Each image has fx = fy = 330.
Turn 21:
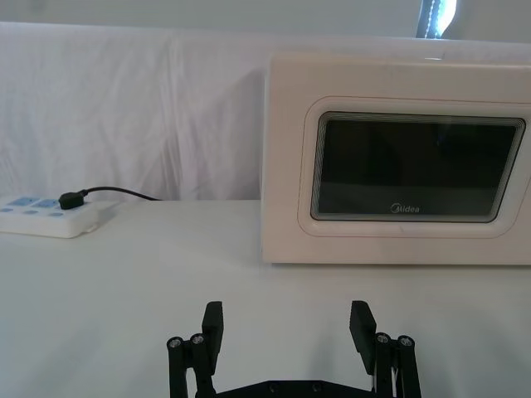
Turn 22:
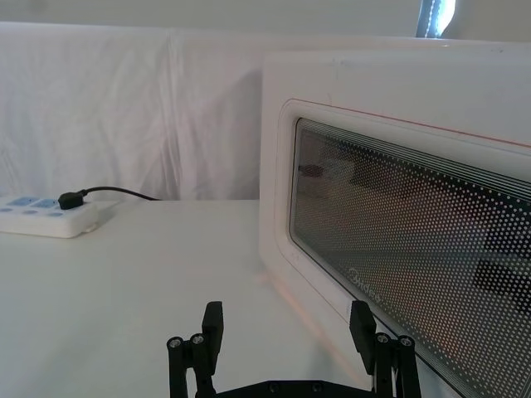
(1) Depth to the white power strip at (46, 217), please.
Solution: 465 millimetres
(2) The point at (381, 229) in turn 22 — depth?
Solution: 222 millimetres
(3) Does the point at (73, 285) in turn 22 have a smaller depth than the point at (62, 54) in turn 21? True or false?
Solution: True
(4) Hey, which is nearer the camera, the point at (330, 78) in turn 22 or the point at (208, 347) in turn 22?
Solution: The point at (208, 347) in turn 22
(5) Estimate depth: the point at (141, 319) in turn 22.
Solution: 323 millimetres
